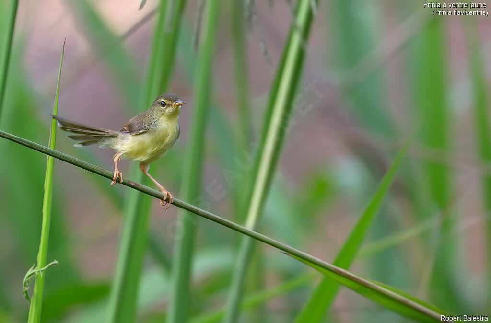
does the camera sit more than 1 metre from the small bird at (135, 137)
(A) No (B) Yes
(A) No

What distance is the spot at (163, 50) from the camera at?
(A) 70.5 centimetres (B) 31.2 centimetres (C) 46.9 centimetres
(A) 70.5 centimetres

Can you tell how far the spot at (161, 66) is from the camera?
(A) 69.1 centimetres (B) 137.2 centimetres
(A) 69.1 centimetres

